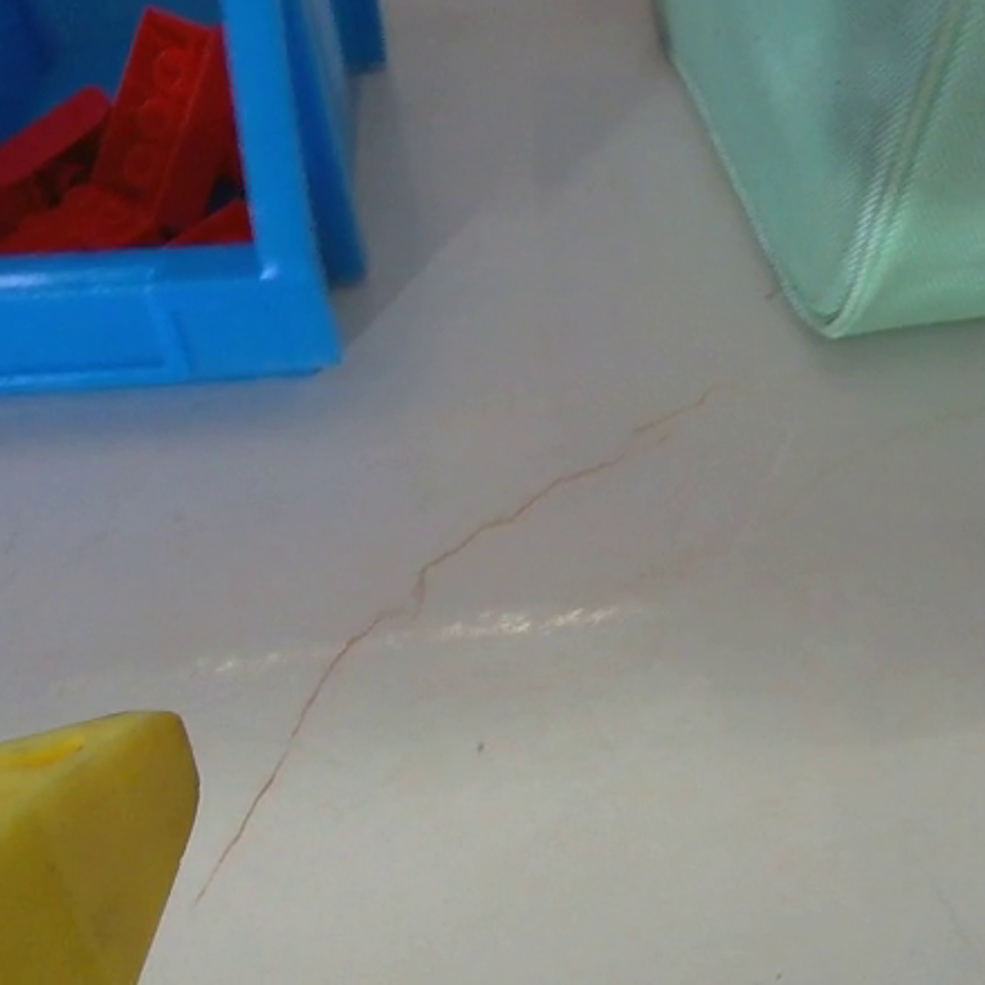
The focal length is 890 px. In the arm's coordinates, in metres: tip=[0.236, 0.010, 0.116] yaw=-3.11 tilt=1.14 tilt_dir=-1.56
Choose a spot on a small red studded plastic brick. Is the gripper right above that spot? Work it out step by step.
Small red studded plastic brick: at (23, 178)
Going straight down, the gripper lands at: (606, 937)
Gap right in the picture ≈ -0.183 m
Gap up in the picture ≈ 0.198 m
Picture right, in the arm's axes = (cos(yaw), sin(yaw)) = (cos(-3.11), sin(-3.11)) = (-1.000, -0.032)
Picture up, in the arm's axes = (-sin(yaw), cos(yaw)) = (0.032, -1.000)
Move = gap right × picture right + gap up × picture up = -0.183 × (-1.000, -0.032) + 0.198 × (0.032, -1.000) = (0.189, -0.192) m
Goal = tip + move = (0.236, 0.010) + (0.189, -0.192) = (0.425, -0.182) m
Length of the move = √(0.189² + (-0.192)²) = 0.269 m
Lined up (within 0.02 m)? 0.269 ≥ 0.02, so no
